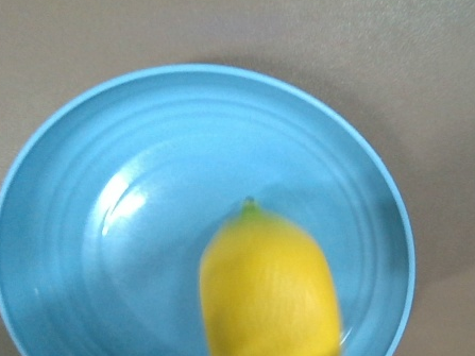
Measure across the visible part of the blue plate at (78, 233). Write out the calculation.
Actual size ≈ 20.4 cm
Opposite edges: (9, 172), (398, 342)
Size in the image = √((398 − 9)² + (342 − 172)²) = 425 px
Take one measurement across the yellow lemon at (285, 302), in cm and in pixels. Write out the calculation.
Actual size ≈ 6.4 cm
Opposite edges: (203, 322), (335, 291)
Size in the image = √((335 − 203)² + (322 − 291)²) = 136 px
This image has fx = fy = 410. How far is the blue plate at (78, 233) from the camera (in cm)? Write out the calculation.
Distance = focal length × actual size / size in the image = 410 × 20.4 / 425 = 19.7 cm
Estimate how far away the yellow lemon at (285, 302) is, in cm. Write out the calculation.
Distance = focal length × actual size / size in the image = 410 × 6.4 / 136 = 19.3 cm
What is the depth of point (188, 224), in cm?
21.7
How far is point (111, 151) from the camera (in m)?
0.201
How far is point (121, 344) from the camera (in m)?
0.231
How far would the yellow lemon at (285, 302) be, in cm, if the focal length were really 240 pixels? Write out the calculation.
Distance = focal length × actual size / size in the image = 240 × 6.4 / 136 = 11.3 cm
